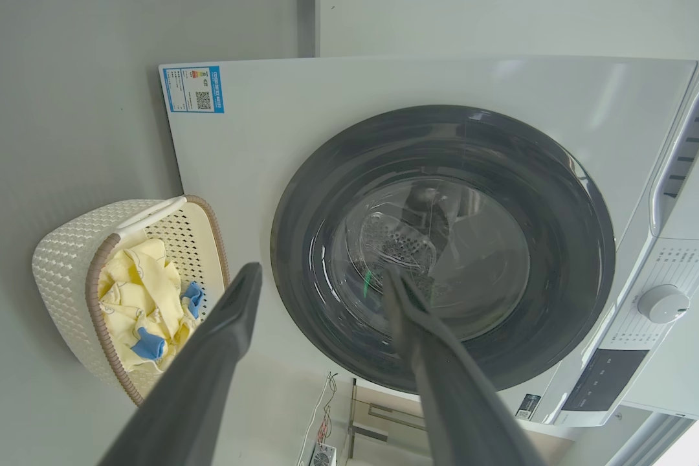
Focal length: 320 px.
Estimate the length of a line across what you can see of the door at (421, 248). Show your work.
Actual span ≈ 47.4 cm
Opposite edges: (270, 255), (612, 241)
Span in pixels = sqrt((612 - 270)^2 + (255 - 241)^2) = 342 px
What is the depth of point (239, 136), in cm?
49.5
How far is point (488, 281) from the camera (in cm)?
49.4
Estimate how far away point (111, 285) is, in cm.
45.5
